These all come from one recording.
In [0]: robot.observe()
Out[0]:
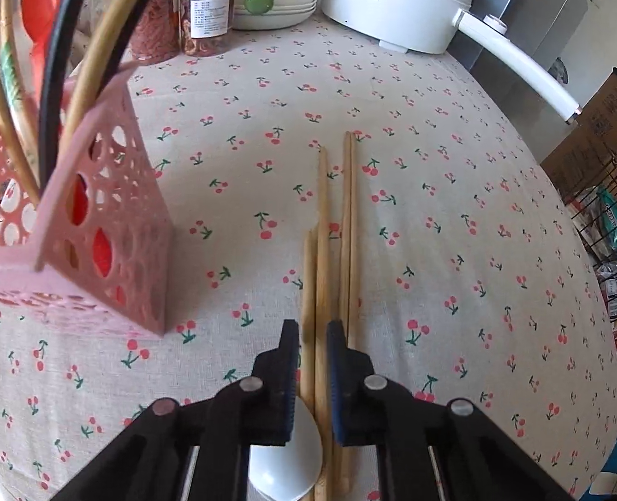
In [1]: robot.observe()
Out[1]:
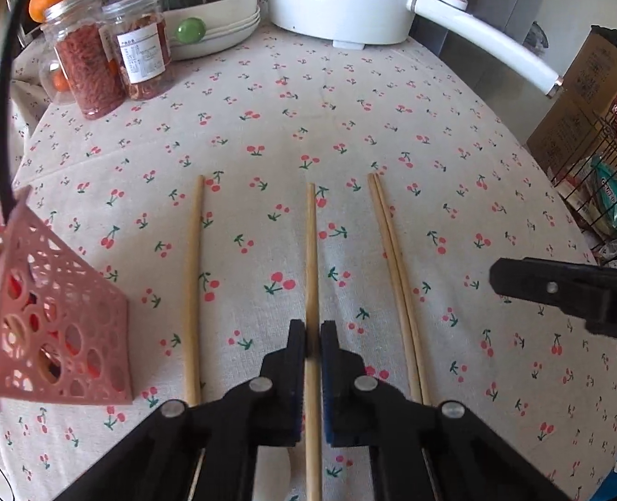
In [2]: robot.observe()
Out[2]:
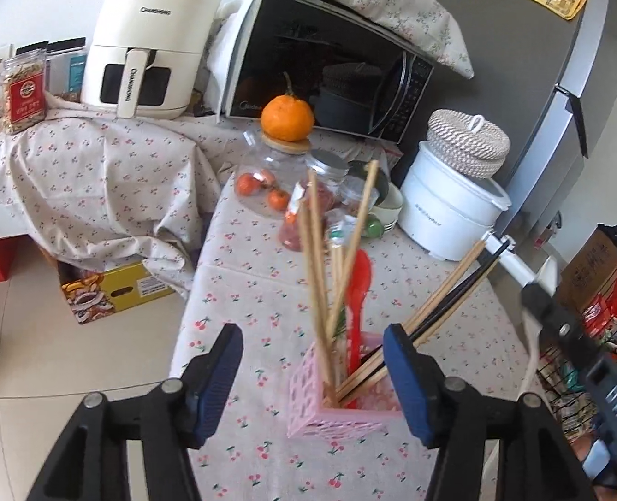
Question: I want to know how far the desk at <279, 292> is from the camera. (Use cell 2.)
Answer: 0.360 metres

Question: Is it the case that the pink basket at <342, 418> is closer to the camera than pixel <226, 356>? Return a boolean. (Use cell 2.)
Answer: false

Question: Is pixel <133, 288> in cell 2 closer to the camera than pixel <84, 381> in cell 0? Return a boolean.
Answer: false

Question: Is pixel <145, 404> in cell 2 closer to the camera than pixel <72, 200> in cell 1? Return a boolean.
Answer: true

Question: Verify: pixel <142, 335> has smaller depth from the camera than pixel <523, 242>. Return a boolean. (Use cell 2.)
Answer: true

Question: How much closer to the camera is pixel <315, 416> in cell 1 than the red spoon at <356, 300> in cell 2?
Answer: 0.103 metres

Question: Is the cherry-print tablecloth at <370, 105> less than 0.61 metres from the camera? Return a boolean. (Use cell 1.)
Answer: true

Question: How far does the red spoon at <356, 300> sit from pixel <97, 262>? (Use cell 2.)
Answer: 0.538 metres

